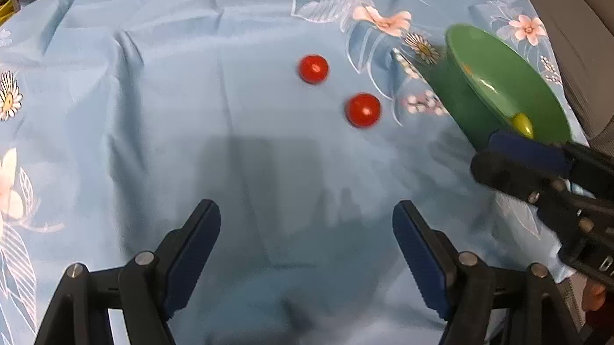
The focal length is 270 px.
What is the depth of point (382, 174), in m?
0.215
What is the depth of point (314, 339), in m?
0.128
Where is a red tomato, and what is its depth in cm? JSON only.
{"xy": [364, 108], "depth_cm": 22.5}
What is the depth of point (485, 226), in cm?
18.5
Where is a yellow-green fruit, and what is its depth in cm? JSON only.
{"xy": [520, 122], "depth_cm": 27.4}
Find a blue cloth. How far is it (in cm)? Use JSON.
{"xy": [144, 90], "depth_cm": 20.8}
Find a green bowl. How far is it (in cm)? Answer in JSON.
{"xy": [476, 55], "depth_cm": 30.9}
